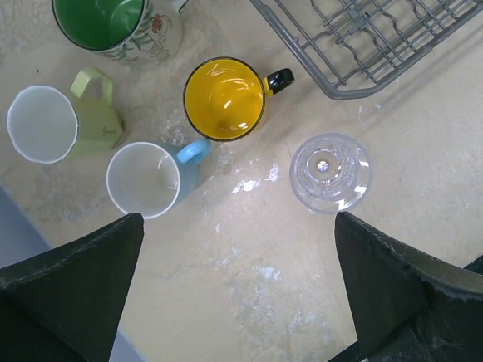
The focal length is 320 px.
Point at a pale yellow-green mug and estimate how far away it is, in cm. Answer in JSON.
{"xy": [55, 125], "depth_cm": 37.8}
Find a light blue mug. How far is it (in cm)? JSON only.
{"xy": [150, 175], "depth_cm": 44.2}
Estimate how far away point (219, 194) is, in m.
0.438
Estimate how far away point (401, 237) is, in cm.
41.6
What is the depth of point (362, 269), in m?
0.111
